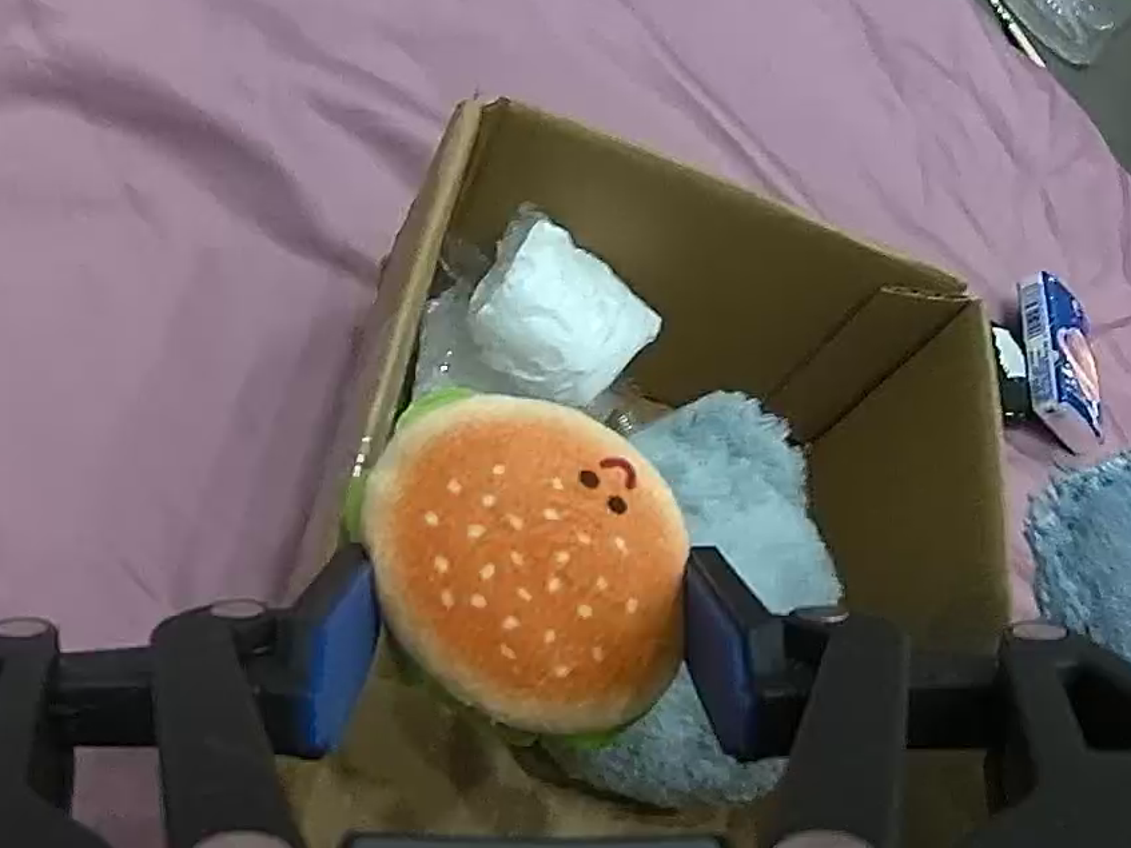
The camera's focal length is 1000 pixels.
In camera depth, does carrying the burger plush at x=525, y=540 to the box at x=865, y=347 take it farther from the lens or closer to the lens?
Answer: Farther.
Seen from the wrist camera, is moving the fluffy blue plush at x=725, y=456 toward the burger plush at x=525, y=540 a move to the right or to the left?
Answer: Left.
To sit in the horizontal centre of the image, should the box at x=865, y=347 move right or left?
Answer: Left.
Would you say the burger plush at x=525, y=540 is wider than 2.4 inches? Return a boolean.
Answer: False
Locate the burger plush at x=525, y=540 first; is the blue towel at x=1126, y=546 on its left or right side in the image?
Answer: Right.
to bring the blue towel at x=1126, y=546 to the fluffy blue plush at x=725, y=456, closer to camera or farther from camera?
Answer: Farther.
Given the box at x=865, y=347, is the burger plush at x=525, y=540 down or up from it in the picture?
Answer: Down.
